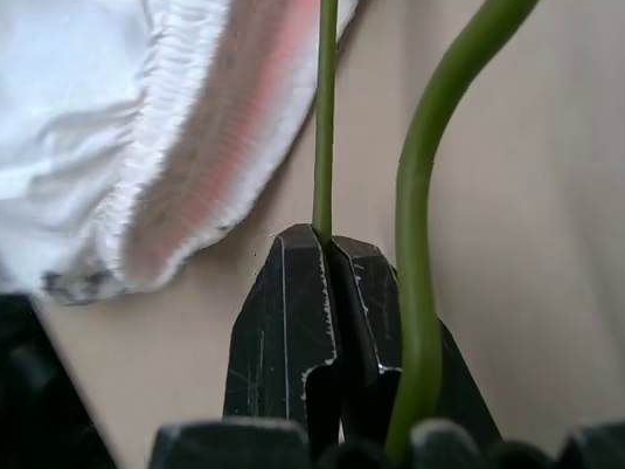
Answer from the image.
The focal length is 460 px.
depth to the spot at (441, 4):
122 millimetres
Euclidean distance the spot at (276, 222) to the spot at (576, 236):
80 millimetres
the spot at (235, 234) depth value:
151 millimetres
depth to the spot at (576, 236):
109 millimetres
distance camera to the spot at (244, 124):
145 millimetres
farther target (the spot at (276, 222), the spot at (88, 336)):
the spot at (88, 336)
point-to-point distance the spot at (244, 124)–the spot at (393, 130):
47 millimetres
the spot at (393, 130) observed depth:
128 millimetres
